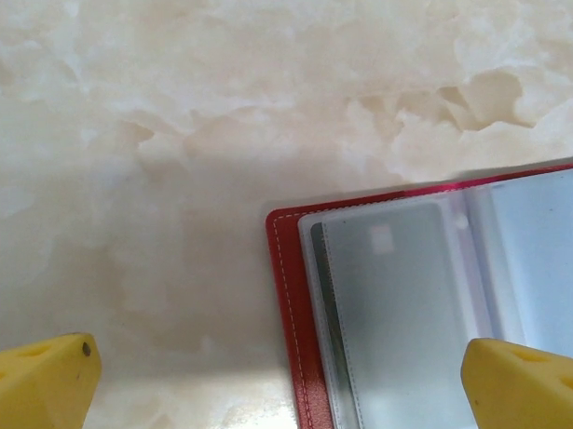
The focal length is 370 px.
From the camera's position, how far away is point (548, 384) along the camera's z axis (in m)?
0.067

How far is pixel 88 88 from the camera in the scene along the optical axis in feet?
0.457

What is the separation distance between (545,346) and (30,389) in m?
0.176

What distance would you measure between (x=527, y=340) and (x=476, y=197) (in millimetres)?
61

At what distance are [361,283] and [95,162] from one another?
0.360 ft

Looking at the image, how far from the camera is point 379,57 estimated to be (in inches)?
6.24

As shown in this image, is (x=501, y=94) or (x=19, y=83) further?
(x=501, y=94)

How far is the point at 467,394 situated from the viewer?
0.307ft

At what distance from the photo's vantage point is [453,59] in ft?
0.536

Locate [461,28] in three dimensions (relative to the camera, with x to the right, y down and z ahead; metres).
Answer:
(0.078, -0.083, 0.166)

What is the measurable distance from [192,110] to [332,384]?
0.384 feet

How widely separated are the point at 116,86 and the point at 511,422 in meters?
0.161

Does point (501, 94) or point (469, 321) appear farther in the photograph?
point (501, 94)

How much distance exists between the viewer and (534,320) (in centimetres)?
14.9

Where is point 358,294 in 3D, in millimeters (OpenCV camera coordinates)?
(26, 30, 136)

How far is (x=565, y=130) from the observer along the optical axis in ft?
0.550

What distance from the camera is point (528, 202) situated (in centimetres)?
15.6

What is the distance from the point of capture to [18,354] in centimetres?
7.6

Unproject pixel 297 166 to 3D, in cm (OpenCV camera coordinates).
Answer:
(0.4, -1.9, 14.8)

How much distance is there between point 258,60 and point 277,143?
35mm

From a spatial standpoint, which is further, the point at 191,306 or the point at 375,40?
the point at 375,40
